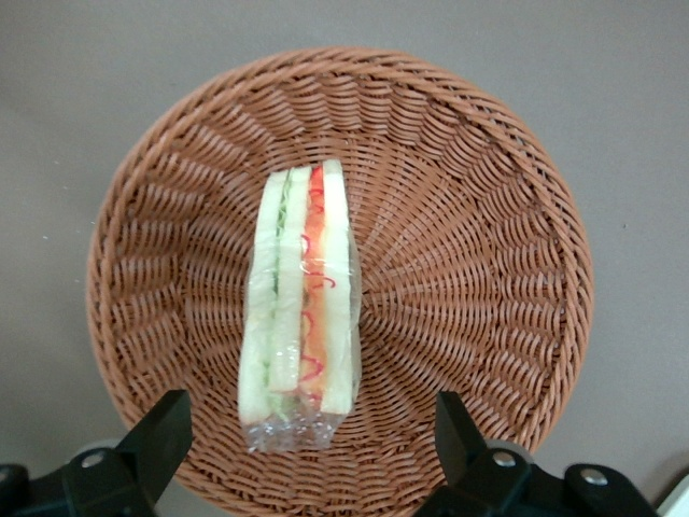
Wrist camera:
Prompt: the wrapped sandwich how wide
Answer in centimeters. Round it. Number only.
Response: 5

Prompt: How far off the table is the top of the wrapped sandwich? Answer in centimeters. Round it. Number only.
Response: 13

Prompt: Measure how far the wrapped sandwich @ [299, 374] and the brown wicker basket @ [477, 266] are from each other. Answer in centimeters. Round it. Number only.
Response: 15

